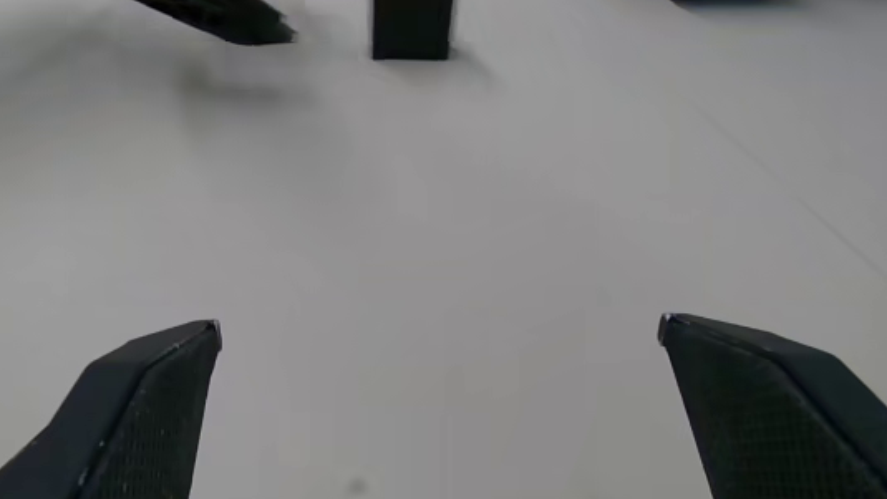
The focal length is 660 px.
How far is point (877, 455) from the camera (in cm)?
6.2
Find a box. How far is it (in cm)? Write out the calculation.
Location: (411, 0)
Edges: (372, 2), (453, 2)
Size in the image = 453 − 372 = 81 px
Physical size ≈ 4.0 cm
Distance from the camera = focal length × physical size ÷ size in the image = 660 × 4.0 ÷ 81 = 32.6 cm
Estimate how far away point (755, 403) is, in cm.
7.8
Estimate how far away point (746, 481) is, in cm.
8.0
